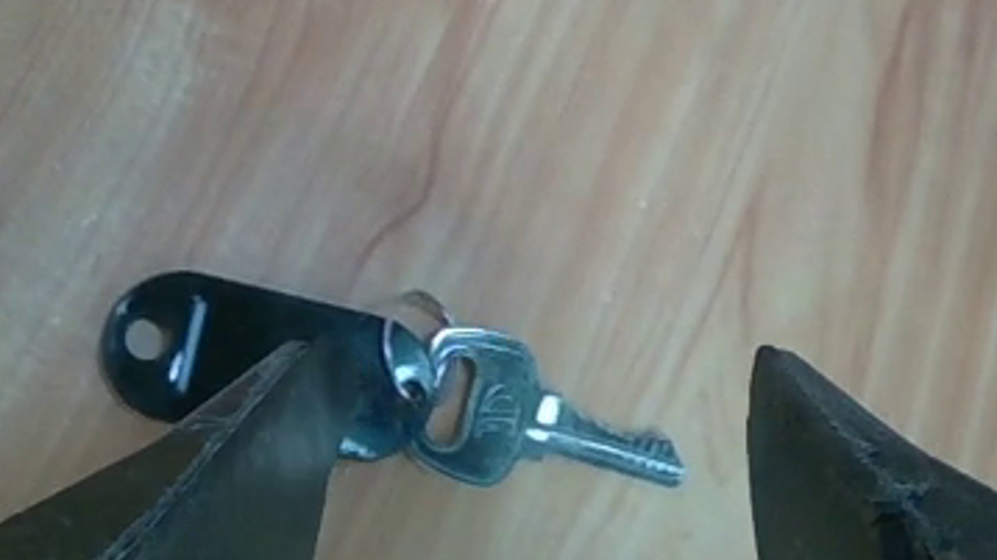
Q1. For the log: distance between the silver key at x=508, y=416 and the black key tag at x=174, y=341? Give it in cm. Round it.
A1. I'd say 5 cm.

